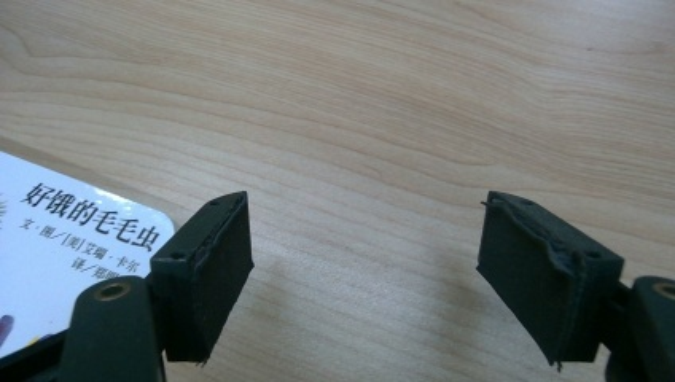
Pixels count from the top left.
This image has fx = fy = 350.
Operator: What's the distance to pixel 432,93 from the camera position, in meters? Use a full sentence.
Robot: From where the picture was taken, pixel 432,93 is about 0.151 meters away.
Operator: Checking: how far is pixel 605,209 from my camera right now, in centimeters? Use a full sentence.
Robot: In camera coordinates, pixel 605,209 has a depth of 12.3 centimeters.
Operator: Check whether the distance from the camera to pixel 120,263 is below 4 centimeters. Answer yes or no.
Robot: no
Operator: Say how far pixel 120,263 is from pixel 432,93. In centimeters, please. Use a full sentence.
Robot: Between pixel 120,263 and pixel 432,93, the distance is 13.5 centimeters.
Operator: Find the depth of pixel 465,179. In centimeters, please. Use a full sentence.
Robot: In camera coordinates, pixel 465,179 has a depth of 13.1 centimeters.
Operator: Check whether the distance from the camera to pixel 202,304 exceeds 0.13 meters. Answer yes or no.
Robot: no
